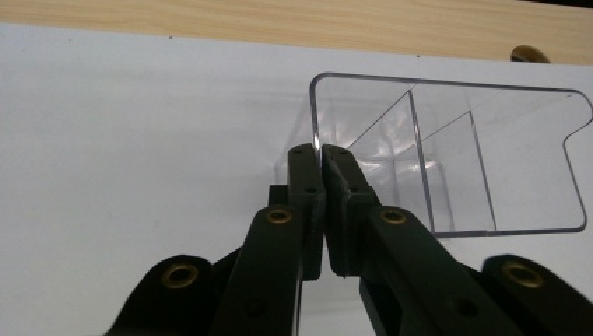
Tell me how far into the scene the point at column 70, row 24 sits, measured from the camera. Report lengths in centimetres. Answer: 23
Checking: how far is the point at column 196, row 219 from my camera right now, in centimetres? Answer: 19
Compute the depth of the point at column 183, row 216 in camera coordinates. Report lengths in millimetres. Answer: 184
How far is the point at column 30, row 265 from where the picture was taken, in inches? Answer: 6
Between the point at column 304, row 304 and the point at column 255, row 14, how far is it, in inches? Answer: 9
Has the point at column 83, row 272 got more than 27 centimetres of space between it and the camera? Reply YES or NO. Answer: NO.
